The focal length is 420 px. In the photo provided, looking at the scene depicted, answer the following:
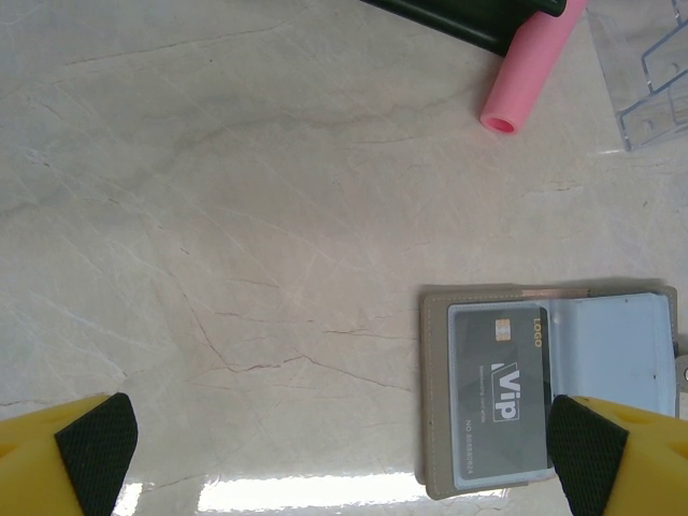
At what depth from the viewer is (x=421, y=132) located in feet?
0.737

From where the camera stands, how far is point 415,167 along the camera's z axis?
0.223 m

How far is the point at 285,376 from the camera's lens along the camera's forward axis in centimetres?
20.7

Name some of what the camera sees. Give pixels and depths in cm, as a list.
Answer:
- flat grey-blue card holder [613, 355]: 22.6 cm
- black card [503, 392]: 21.9 cm

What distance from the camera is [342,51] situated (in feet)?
0.714

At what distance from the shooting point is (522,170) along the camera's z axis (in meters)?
0.236

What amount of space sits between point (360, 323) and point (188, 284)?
0.282ft

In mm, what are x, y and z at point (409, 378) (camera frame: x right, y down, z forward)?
(37, 62, 219)

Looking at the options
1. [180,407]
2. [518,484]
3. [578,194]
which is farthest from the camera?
[578,194]

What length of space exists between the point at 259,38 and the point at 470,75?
4.51 inches

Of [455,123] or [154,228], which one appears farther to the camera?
[455,123]

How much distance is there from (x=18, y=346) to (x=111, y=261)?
0.053 m

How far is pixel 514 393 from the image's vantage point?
0.220m

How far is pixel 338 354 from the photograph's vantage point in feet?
0.696

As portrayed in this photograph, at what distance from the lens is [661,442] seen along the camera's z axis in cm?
6.7

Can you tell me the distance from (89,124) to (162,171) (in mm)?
39

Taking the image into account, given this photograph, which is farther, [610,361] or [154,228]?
[610,361]

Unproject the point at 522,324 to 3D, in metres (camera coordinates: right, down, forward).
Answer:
(0.098, 0.034, 0.223)
